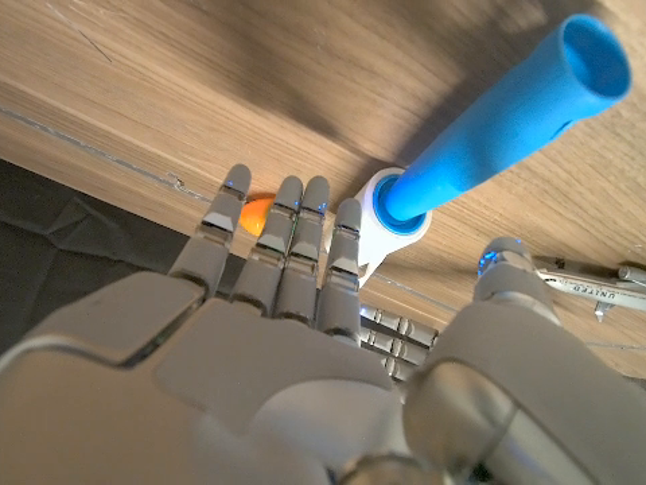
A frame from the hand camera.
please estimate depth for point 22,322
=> 17.2 inches
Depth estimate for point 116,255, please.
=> 20.4 inches
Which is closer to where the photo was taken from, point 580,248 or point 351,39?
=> point 351,39
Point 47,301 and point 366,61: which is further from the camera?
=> point 47,301
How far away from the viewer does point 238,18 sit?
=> 5.4 inches
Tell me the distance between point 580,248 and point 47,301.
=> 27.3 inches
